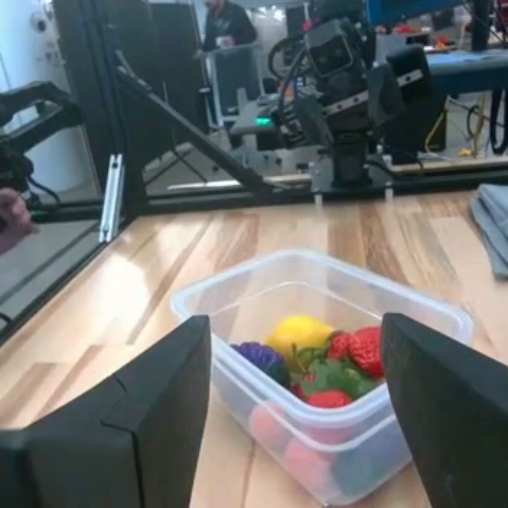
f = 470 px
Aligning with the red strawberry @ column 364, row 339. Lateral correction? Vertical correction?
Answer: 0.061 m right, 0.105 m down
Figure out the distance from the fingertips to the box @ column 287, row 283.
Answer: 0.268 m
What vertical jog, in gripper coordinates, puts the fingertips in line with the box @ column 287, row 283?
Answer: 0.100 m down
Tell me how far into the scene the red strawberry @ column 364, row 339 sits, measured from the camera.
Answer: 0.305 m
